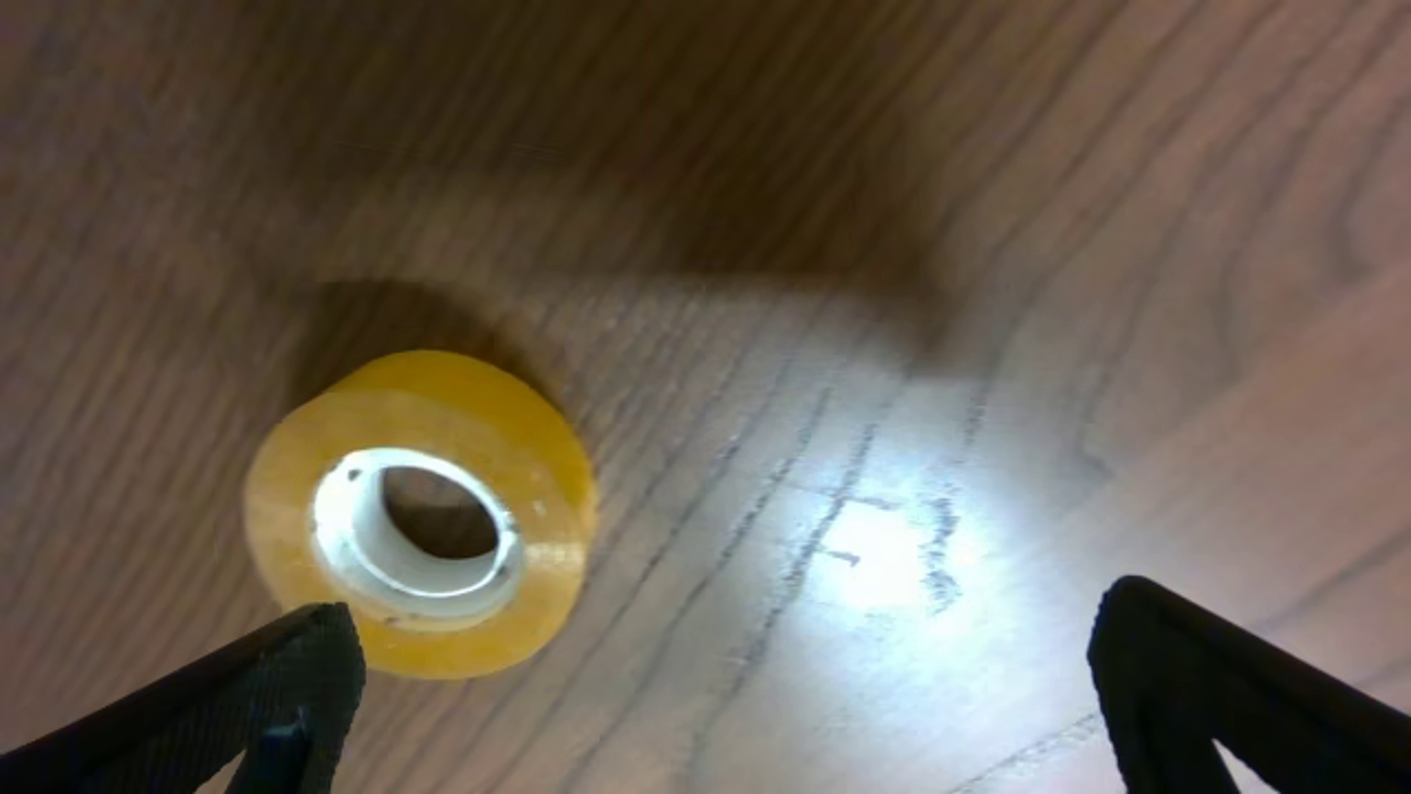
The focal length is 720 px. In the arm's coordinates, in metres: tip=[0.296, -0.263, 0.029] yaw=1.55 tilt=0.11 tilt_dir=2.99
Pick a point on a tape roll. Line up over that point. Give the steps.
Tape roll: at (428, 411)
Spot straight below the gripper: (696, 512)
Gap right in the image ≈ -0.041 m
Gap up in the image ≈ 0.026 m
Image right, in the arm's axes = (cos(yaw), sin(yaw)) = (cos(1.55), sin(1.55)) = (0.021, 1.000)
Image up, in the arm's axes = (-sin(yaw), cos(yaw)) = (-1.000, 0.021)
Move = gap right · image right + gap up · image up = -0.041 · (0.021, 1.000) + 0.026 · (-1.000, 0.021) = (-0.027, -0.040) m
Goal = tip + move = (0.296, -0.263) + (-0.027, -0.040) = (0.269, -0.303) m
Distance to move = √((-0.027)² + (-0.040)²) = 0.048 m
Lined up before the move (within 0.02 m)? 0.048 ≥ 0.02, so no
